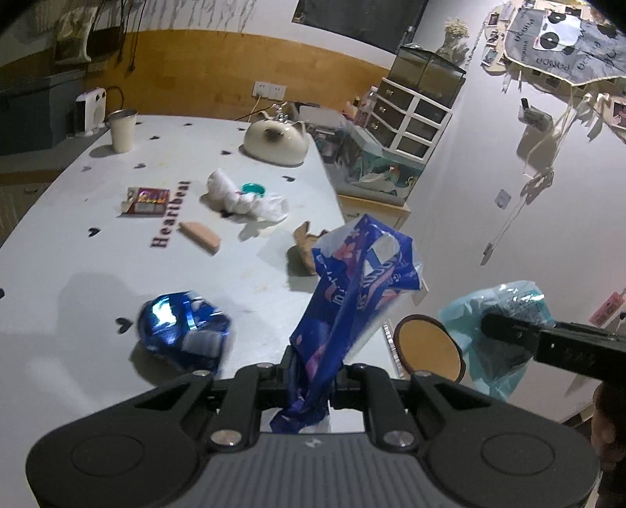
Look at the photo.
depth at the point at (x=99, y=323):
304 mm.
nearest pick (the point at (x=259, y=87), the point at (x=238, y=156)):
The point at (x=238, y=156).
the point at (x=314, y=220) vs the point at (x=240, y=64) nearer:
The point at (x=314, y=220).
